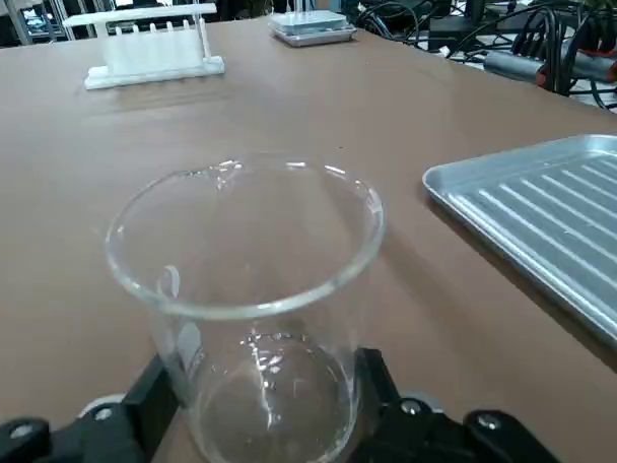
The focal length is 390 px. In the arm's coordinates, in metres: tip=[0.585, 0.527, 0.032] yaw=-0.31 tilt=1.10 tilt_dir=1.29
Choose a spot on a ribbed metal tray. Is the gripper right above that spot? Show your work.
Ribbed metal tray: at (541, 201)
Going straight down, the gripper lands at: (276, 388)
Error right in the picture: about 0.184 m
Error up in the picture: about 0.142 m
Picture right, in the arm's axes = (cos(yaw), sin(yaw)) = (cos(-0.31), sin(-0.31)) = (0.952, -0.305)
Picture up, in the arm's axes = (-sin(yaw), cos(yaw)) = (0.305, 0.952)
Move = error right * picture right + error up * picture up = 0.184 * (0.952, -0.305) + 0.142 * (0.305, 0.952) = (0.218, 0.079) m
Target = tip + move = (0.585, 0.527) + (0.218, 0.079) = (0.803, 0.606) m
Distance to move = sqrt(0.218^2 + 0.079^2) = 0.232 m
Lined up (within 0.02 m)? 0.232 >= 0.02, so no
